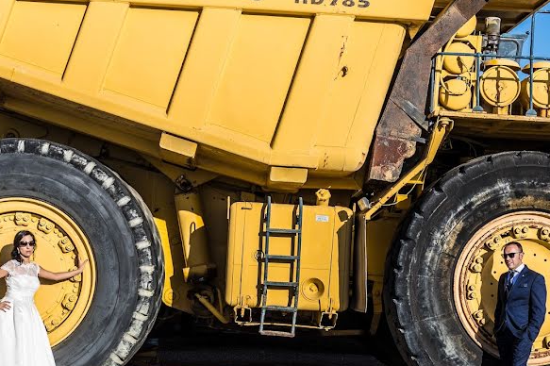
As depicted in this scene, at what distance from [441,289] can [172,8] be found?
9.79 feet

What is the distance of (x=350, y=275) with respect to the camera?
593cm

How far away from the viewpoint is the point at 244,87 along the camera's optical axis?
19.1 ft

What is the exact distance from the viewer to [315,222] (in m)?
5.91

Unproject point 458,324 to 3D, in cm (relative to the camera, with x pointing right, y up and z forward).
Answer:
(139, -107, 573)

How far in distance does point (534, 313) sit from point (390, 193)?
136 cm

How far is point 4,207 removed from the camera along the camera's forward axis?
5689 millimetres

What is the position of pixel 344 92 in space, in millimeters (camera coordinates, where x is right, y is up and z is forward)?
(541, 698, 5860)

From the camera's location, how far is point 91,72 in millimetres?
5718

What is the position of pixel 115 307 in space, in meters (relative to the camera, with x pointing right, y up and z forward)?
(-1.19, -0.93, 5.60)

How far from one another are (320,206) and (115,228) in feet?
5.28

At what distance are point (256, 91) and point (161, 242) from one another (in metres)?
1.42

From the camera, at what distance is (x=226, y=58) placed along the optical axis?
5.81 m

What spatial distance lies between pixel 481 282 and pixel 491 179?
796mm

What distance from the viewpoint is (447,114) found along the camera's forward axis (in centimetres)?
585

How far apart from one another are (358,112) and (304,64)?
1.85 feet

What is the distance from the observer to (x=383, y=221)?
617cm

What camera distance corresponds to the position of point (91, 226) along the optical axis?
5.67 m
